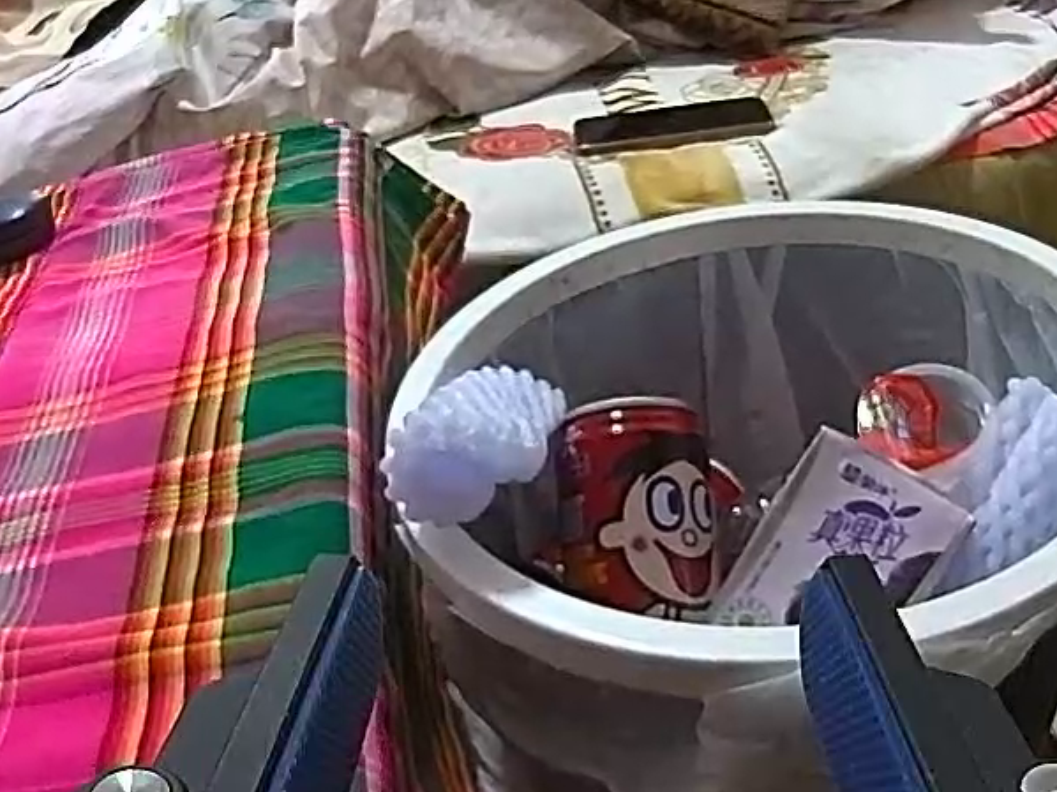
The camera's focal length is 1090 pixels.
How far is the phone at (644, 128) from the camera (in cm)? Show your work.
Physical size ≈ 15.7 cm
Opposite edges: (573, 137), (771, 114)
Apparent size = √((771 - 573)² + (137 - 114)²) = 199 px
Distance = focal length · physical size / apparent size = 1090 · 15.7 / 199 = 86.0 cm
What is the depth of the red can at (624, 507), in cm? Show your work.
Physical size ≈ 5.2 cm
Opposite edges: (560, 507), (726, 507)
Apparent size = 726 - 560 = 166 px
Distance = focal length · physical size / apparent size = 1090 · 5.2 / 166 = 34.1 cm
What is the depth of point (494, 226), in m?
0.737
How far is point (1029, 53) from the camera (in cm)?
90.1
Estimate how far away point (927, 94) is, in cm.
83.3
